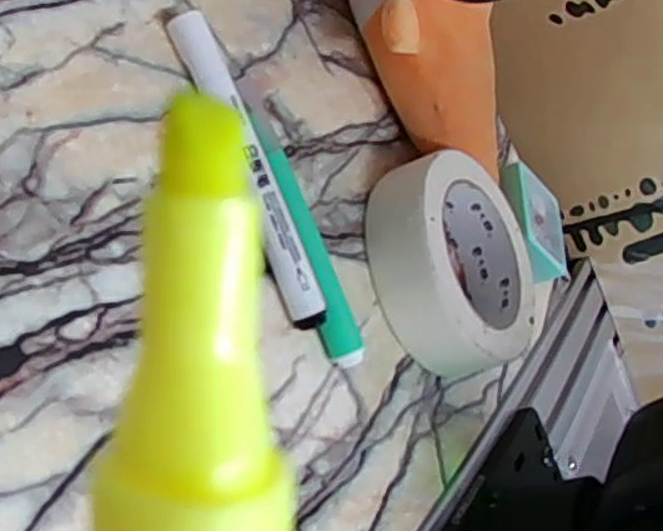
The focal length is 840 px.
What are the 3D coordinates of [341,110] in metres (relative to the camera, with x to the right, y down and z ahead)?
(0.006, -0.081, 0.433)

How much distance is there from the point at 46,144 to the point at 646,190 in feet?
1.635

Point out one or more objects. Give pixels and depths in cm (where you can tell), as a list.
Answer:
- cream tape roll (457,260): 43.5 cm
- uncapped yellow marker (196,410): 5.1 cm
- green-and-white marker (270,206)

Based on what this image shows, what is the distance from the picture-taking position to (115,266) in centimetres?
28.8

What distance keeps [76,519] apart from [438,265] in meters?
0.212

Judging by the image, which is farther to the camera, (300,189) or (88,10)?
(300,189)

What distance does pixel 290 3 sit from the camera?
43.0 cm

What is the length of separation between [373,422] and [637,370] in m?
0.401

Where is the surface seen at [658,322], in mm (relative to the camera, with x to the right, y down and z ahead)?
(281, 44, 665)

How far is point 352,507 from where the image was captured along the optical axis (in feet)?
1.148

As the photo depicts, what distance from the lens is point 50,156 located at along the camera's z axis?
0.916 ft

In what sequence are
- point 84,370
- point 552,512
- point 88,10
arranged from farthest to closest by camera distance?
point 552,512 > point 88,10 > point 84,370

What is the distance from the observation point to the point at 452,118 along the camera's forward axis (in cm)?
45.2

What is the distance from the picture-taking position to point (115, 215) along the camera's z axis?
29.5 centimetres

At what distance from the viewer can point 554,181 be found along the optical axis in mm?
665

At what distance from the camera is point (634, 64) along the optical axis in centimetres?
59.6

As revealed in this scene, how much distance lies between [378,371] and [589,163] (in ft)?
1.120

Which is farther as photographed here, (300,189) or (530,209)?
(530,209)
